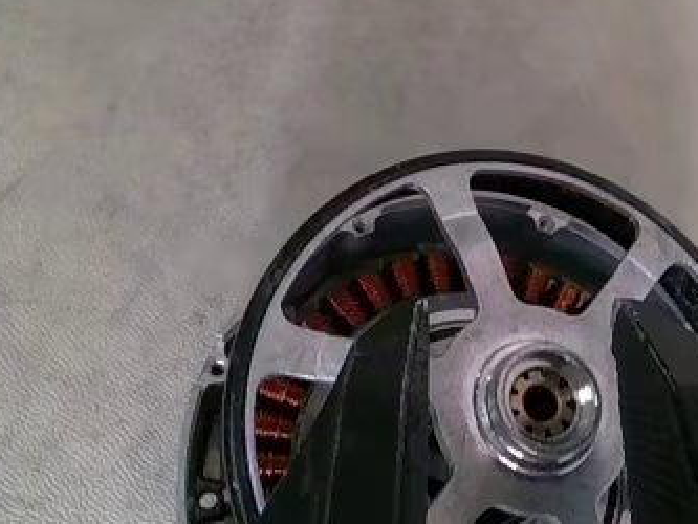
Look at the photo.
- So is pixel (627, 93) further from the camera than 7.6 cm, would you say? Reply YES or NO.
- YES
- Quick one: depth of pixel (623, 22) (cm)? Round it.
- 20 cm or so.
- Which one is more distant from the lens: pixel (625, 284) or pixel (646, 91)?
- That's pixel (646, 91).
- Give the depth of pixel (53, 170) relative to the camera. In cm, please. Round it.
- Its depth is about 16 cm.
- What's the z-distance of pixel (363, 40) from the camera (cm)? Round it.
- That's 18 cm.
